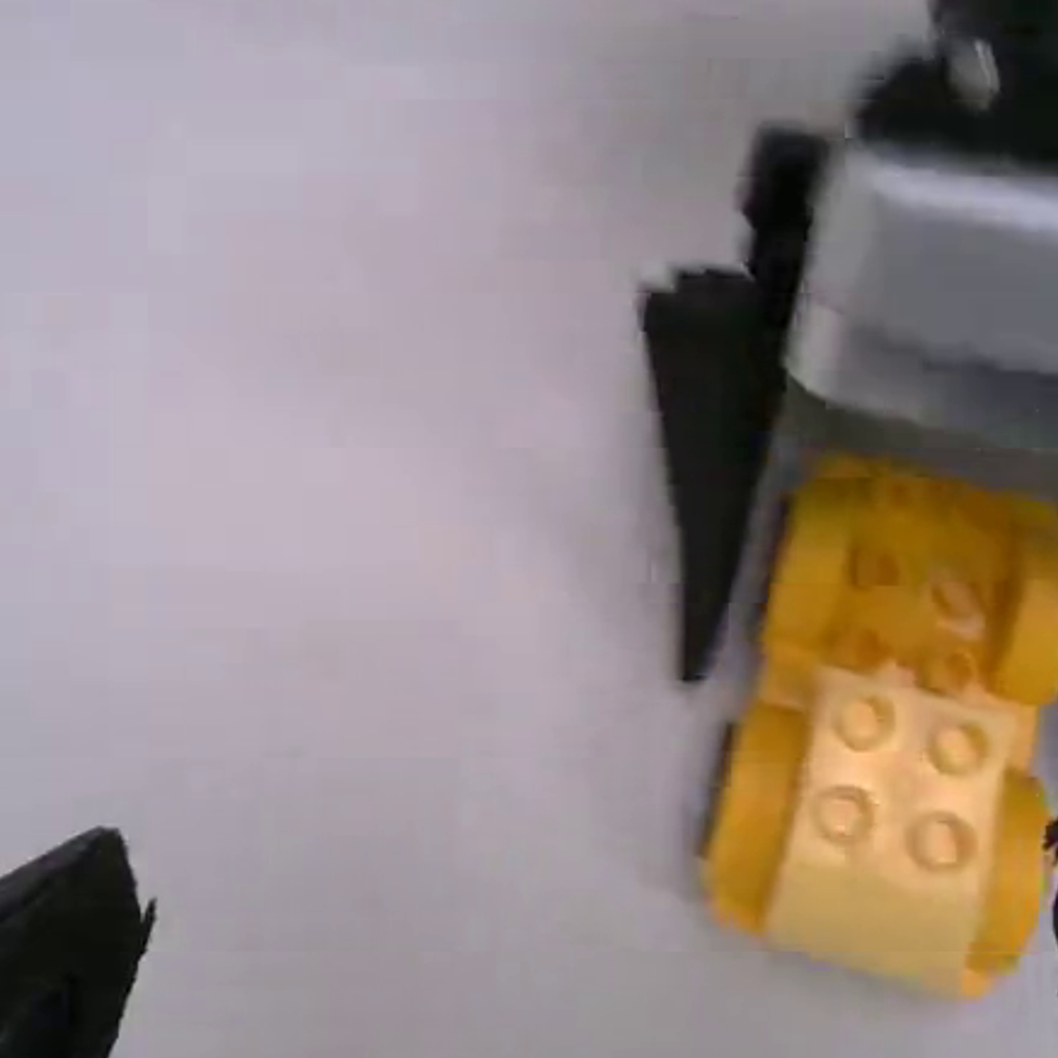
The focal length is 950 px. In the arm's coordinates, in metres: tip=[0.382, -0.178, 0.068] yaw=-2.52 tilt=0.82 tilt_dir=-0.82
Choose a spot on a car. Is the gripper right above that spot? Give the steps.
Car: at (913, 562)
Spot straight below the gripper: (672, 878)
Error right in the picture ≈ 0.051 m
Error up in the picture ≈ 0.059 m
Picture right, in the arm's axes = (cos(yaw), sin(yaw)) = (cos(-2.52), sin(-2.52)) = (-0.813, -0.582)
Picture up, in the arm's axes = (-sin(yaw), cos(yaw)) = (0.582, -0.813)
Move = error right * picture right + error up * picture up = 0.051 * (-0.813, -0.582) + 0.059 * (0.582, -0.813) = (-0.007, -0.078) m
New position = tip + move = (0.382, -0.178) + (-0.007, -0.078) = (0.375, -0.256) m
Distance to move = sqrt((-0.007)^2 + (-0.078)^2) = 0.078 m
Lined up (within 0.02 m)? 0.078 >= 0.02, so no
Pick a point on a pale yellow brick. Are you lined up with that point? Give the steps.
Pale yellow brick: at (894, 797)
Spot straight below the gripper: (672, 878)
Error right in the picture ≈ 0.040 m
Error up in the picture ≈ 0.013 m
Picture right, in the arm's axes = (cos(yaw), sin(yaw)) = (cos(-2.52), sin(-2.52)) = (-0.813, -0.582)
Picture up, in the arm's axes = (-sin(yaw), cos(yaw)) = (0.582, -0.813)
Move = error right * picture right + error up * picture up = 0.040 * (-0.813, -0.582) + 0.013 * (0.582, -0.813) = (-0.025, -0.034) m
New position = tip + move = (0.382, -0.178) + (-0.025, -0.034) = (0.357, -0.212) m
Distance to move = sqrt((-0.025)^2 + (-0.034)^2) = 0.042 m
Lined up (within 0.02 m)? 0.042 >= 0.02, so no
